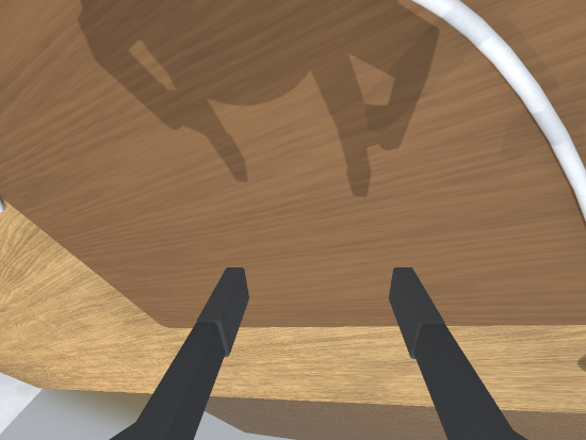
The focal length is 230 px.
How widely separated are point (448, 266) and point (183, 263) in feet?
0.628

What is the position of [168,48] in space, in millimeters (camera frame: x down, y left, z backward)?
(-71, 51, -99)

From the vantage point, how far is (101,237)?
0.203 m

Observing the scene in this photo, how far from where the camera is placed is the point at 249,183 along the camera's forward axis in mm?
130

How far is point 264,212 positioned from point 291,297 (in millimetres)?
85

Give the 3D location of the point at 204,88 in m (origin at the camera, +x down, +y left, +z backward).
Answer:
(-0.058, 0.039, -0.105)

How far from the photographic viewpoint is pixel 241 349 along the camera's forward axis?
0.935ft

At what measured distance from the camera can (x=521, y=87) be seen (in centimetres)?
7.1

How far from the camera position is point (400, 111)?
8.9 cm

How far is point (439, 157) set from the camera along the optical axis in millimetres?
95

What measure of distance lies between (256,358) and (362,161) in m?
0.280

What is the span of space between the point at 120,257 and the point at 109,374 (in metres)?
0.513

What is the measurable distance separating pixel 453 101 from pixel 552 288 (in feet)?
0.409

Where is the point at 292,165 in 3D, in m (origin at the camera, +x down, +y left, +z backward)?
(-0.028, 0.000, -0.117)

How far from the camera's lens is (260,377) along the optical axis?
0.331 meters

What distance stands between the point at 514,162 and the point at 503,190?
1.3cm

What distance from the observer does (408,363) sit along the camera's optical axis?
21.1 centimetres

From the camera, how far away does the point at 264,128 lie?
4.28 inches
